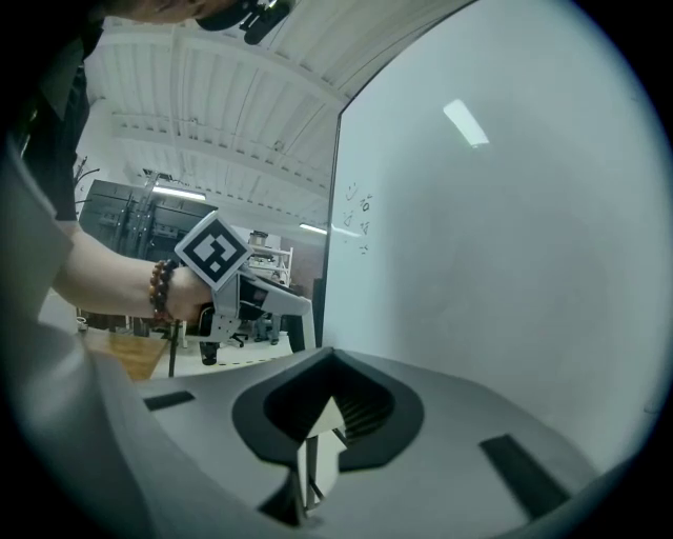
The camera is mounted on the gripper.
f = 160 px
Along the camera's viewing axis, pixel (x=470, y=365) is 10.6 centimeters out.
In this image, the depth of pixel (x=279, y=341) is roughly 277.8 centimeters.
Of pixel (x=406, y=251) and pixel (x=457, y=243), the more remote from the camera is pixel (x=406, y=251).
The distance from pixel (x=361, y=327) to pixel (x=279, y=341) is 309.0 centimeters.
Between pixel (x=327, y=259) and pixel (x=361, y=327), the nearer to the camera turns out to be pixel (x=361, y=327).
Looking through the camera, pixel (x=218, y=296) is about 16.0 centimeters away.
